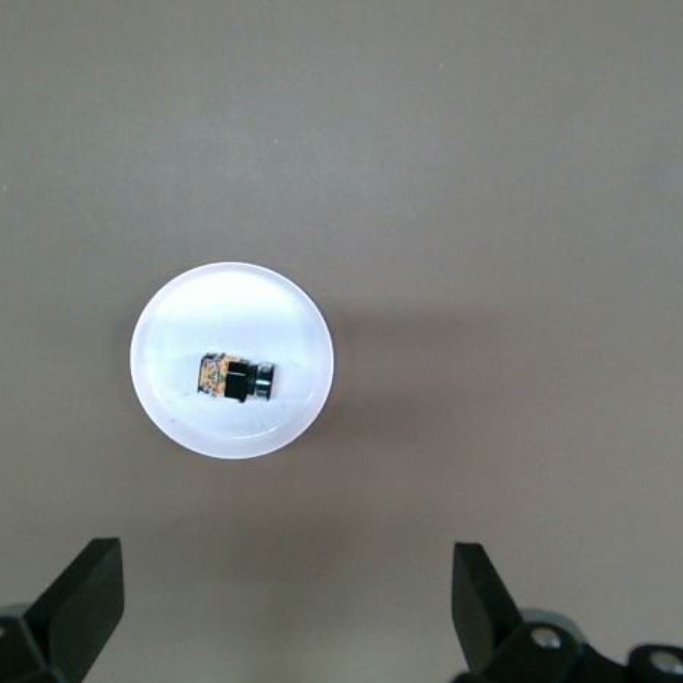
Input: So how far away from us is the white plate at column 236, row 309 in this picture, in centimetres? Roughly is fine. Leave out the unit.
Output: 52
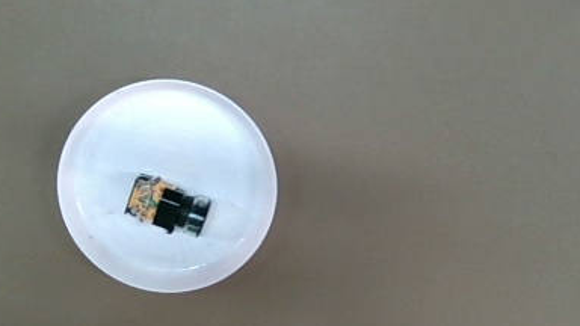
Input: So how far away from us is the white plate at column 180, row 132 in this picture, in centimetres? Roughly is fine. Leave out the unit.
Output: 50
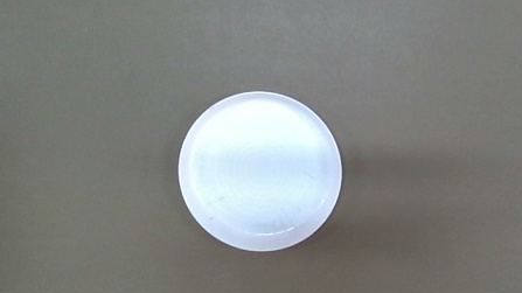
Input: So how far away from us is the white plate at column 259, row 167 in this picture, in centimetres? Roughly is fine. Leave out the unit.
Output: 53
